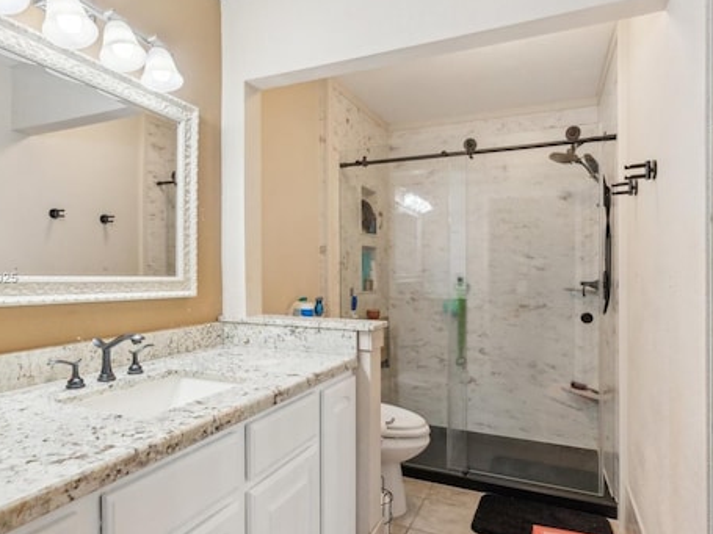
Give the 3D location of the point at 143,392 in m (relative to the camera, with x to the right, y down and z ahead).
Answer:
(-0.67, 0.40, 1.34)

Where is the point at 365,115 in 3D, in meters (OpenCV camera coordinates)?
(0.06, -1.16, 3.49)

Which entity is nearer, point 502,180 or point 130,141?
point 130,141

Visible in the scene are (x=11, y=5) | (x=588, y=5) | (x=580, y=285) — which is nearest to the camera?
(x=11, y=5)

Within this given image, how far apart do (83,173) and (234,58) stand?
95 cm

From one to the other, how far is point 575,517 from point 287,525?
6.01ft

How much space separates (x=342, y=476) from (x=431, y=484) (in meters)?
1.38

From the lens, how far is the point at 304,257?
2.65m

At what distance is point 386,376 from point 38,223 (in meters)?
2.67

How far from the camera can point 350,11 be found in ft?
5.93

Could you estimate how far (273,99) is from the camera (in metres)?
2.44

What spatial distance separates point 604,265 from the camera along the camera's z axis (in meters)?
2.75

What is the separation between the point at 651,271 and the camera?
1.65 m

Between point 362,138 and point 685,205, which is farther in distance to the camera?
point 362,138

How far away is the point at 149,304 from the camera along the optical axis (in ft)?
5.37

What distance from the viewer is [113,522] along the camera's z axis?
72 centimetres

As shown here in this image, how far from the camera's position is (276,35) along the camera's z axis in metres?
1.94

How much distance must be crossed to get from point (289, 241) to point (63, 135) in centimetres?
132

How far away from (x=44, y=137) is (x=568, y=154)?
2.82 meters

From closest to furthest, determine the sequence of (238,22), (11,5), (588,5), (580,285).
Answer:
(11,5) < (588,5) < (238,22) < (580,285)

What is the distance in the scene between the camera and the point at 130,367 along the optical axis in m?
1.40

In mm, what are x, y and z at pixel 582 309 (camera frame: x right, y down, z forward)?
(1505, 290, 3164)

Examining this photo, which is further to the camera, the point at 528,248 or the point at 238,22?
the point at 528,248
